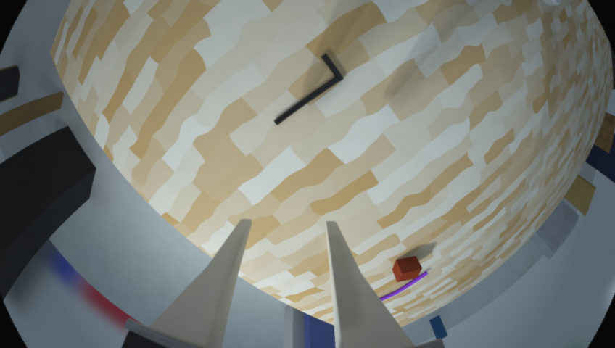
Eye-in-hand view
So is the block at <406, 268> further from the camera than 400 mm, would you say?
No.
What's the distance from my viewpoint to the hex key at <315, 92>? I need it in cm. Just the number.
14.0
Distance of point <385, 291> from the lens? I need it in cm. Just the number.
27.0
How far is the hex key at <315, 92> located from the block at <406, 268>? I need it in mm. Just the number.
225
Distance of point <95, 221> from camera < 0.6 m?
No.
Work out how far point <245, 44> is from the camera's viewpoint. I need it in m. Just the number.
0.125
